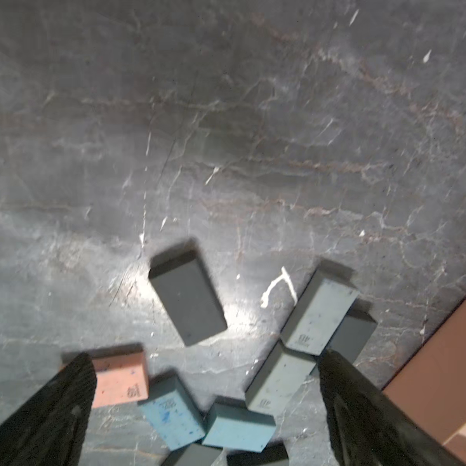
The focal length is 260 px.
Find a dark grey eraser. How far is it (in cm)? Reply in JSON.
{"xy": [178, 279], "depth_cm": 12.2}
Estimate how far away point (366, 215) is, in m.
0.14
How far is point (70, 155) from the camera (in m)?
0.11
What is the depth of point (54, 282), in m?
0.12
